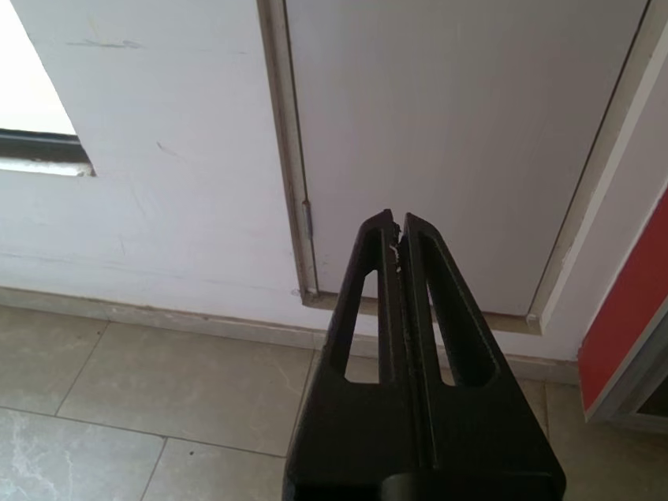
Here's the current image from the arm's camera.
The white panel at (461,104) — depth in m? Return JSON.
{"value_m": 0.797}
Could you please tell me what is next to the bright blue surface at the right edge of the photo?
That surface is red, not blue.
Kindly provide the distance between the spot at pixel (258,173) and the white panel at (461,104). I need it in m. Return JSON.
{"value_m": 0.385}
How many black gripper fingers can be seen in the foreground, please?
There are two black gripper fingers.
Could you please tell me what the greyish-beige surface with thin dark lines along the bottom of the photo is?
It is a tiled floor.
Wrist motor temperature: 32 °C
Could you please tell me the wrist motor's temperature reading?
32 °C
